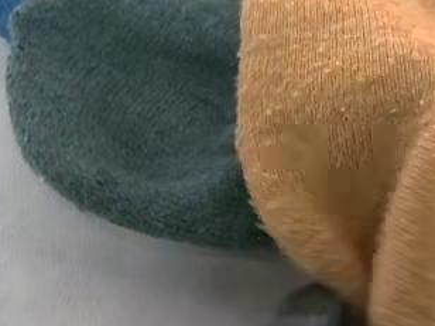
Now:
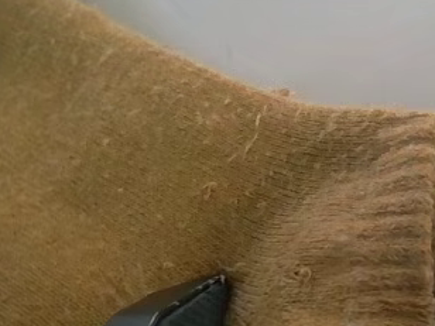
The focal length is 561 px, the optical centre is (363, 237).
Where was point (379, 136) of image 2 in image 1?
moved
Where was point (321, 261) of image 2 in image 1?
moved
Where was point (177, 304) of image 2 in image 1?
on the gripper
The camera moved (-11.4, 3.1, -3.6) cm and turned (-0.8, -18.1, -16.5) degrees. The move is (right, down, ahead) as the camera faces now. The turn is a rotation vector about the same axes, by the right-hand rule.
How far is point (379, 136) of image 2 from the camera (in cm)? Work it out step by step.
Match in image 1: it moved, so can't triangulate
Estimated depth ≈ 10.2 cm
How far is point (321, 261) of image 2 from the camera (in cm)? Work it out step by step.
Match in image 1: it moved, so can't triangulate
Estimated depth ≈ 9.2 cm
